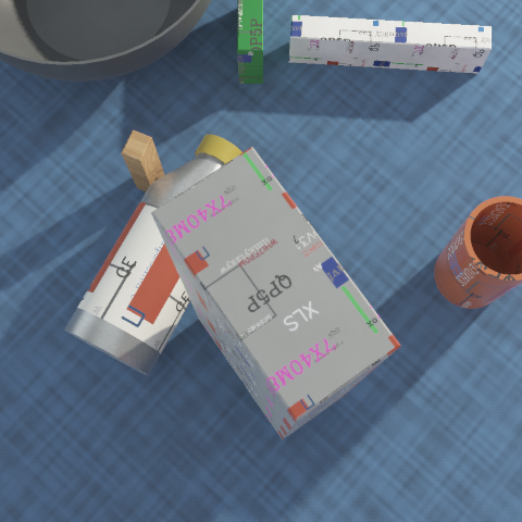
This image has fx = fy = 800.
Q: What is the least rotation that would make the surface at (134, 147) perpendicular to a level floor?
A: 90 deg
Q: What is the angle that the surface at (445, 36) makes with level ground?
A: 0 deg
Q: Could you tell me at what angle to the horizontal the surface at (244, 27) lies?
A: 2 deg
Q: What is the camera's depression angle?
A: 76 deg
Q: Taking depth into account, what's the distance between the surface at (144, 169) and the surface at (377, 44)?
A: 17.9 centimetres
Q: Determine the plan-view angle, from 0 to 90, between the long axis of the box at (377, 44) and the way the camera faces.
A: 85 deg
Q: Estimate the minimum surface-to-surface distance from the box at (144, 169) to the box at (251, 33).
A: 8.4 centimetres
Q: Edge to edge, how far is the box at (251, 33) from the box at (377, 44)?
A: 1.8 centimetres
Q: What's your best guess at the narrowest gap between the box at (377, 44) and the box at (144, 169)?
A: 12.0 centimetres
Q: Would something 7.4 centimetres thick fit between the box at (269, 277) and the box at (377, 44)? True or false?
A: true
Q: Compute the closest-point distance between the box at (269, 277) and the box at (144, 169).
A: 8.7 centimetres
